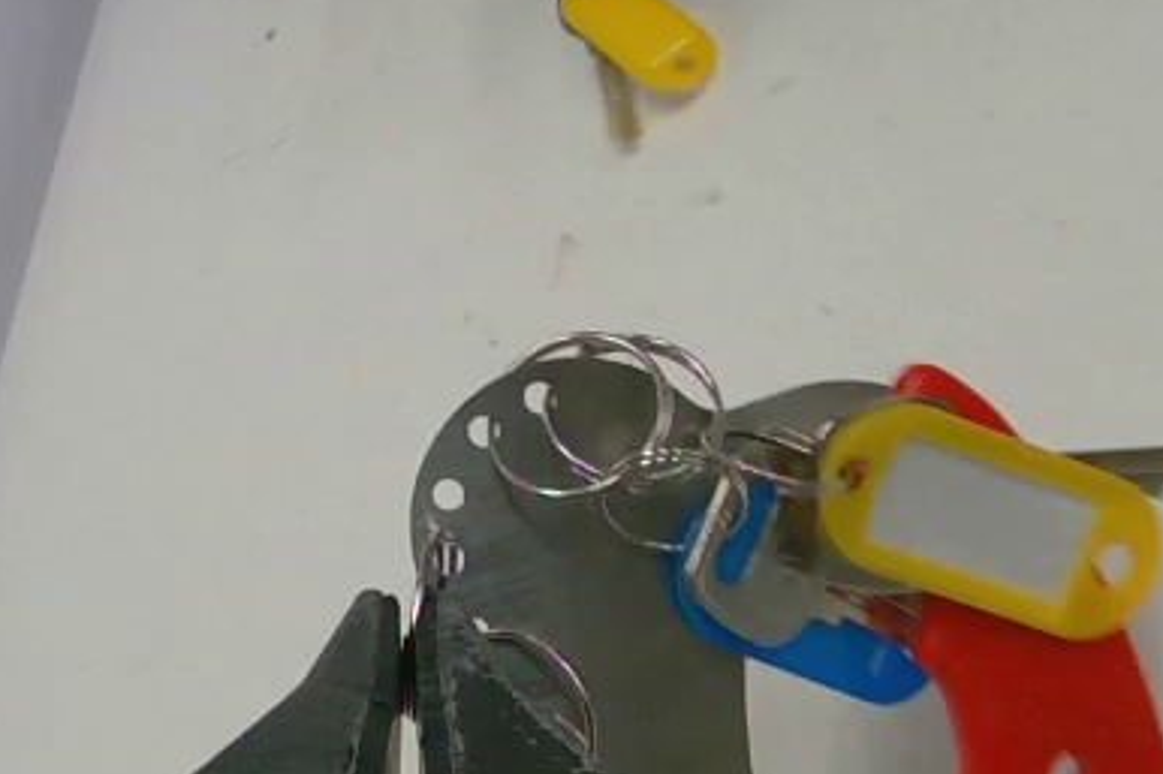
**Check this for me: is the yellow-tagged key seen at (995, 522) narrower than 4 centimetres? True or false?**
true

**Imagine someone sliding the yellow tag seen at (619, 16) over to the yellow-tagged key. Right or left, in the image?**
right

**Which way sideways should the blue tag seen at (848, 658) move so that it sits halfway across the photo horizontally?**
left

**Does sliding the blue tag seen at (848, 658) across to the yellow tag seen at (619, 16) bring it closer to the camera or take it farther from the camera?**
farther

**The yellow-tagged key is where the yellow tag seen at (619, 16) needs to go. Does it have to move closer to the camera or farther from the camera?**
closer

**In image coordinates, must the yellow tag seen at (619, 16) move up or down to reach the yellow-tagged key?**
down

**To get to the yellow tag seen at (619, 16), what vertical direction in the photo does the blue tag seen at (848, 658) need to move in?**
up

